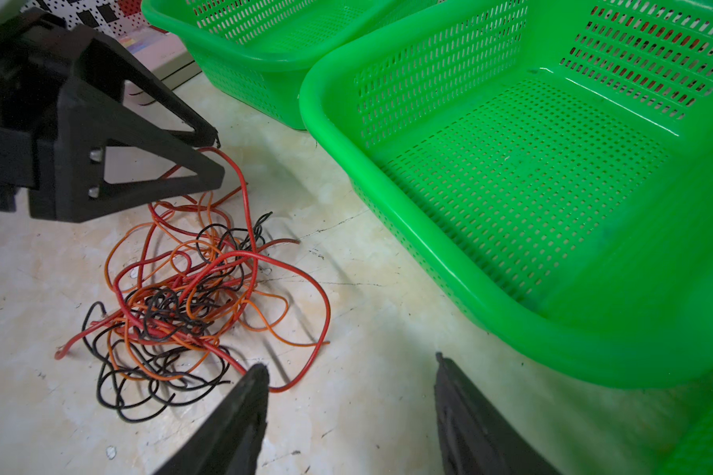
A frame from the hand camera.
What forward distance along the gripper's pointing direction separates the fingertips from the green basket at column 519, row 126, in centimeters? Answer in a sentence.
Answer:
Only counting the approach direction, the green basket at column 519, row 126 is forward of the fingertip plane by 25.8 cm.
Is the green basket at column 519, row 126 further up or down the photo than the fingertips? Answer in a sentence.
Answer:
The green basket at column 519, row 126 is further up in the photo.
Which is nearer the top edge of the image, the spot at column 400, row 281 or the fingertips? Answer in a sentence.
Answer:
The spot at column 400, row 281 is nearer the top of the image than the fingertips.
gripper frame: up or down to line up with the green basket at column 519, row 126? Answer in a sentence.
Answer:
In the tool frame, pointing straight at the green basket at column 519, row 126 requires the gripper to move up.
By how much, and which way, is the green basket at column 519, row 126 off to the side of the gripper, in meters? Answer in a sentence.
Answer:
Seen from the wrist camera, the green basket at column 519, row 126 is offset from the fingertips by 0.190 m right.
